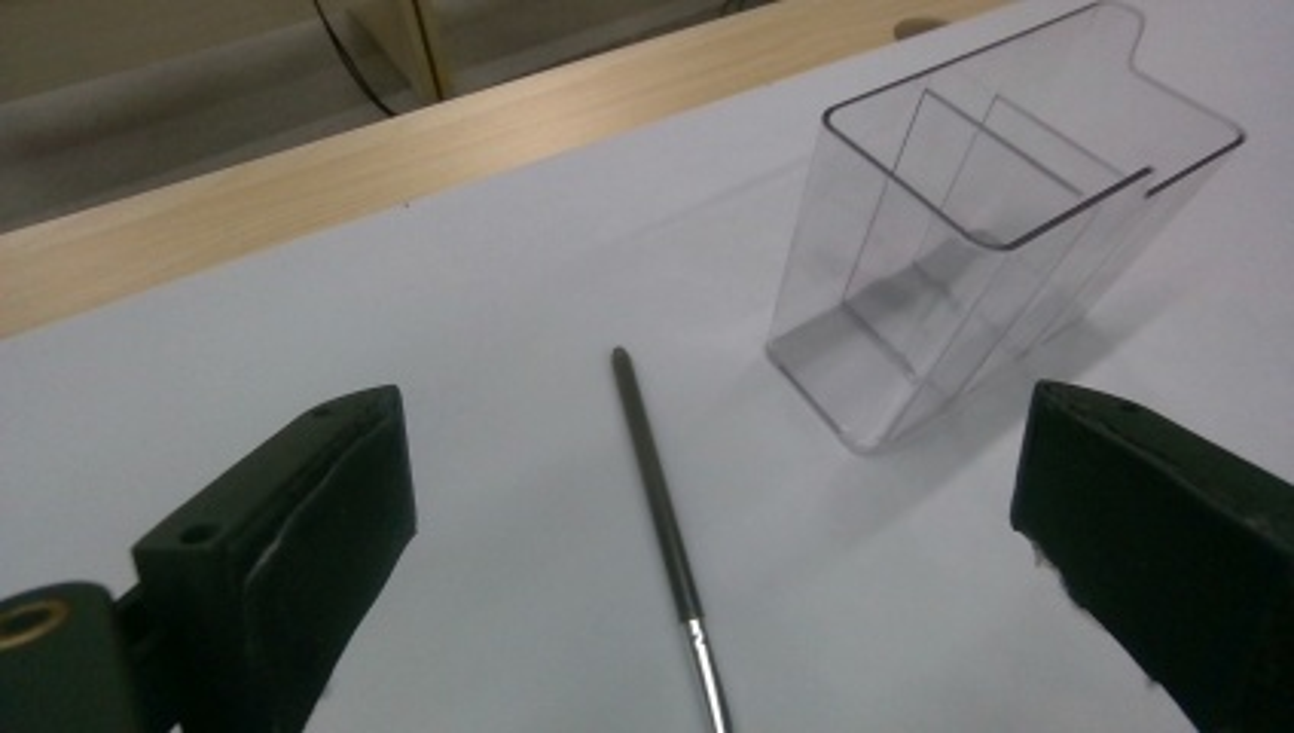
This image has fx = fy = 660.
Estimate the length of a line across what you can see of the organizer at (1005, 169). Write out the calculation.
True size ≈ 15.1 cm
Edges: (780, 362), (1130, 62)
Size in pixels = √((1130 − 780)² + (362 − 62)²) = 461 px
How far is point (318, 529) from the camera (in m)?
0.069
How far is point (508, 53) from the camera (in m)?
1.538
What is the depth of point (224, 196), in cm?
33.2
